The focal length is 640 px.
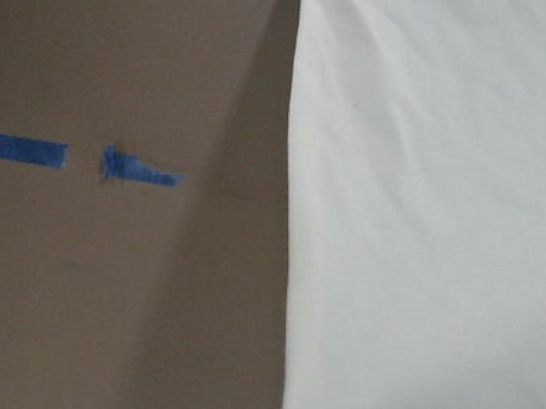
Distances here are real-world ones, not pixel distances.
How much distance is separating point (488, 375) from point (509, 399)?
0.014 meters

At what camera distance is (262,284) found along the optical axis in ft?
0.883

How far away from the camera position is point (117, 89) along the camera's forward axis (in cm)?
25.4

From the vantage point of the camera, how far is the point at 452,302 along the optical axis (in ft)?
0.885

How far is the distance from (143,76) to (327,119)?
7.7 centimetres

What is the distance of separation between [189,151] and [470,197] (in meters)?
0.116

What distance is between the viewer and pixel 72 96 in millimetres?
253

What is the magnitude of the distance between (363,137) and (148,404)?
14.1cm

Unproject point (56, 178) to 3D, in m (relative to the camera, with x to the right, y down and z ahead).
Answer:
(-0.088, -0.011, 0.256)

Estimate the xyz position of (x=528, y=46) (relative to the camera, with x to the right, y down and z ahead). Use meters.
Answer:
(0.105, -0.065, 0.266)

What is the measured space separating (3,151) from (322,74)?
0.434 ft

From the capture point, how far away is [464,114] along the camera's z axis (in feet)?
0.871

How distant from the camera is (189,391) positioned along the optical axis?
0.272 meters

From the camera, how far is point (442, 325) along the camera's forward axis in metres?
0.269

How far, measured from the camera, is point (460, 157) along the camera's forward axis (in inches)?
10.52

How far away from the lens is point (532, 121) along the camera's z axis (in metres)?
0.268

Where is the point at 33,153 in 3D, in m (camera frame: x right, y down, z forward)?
(-0.096, -0.021, 0.254)

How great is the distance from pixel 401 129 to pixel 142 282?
123 millimetres
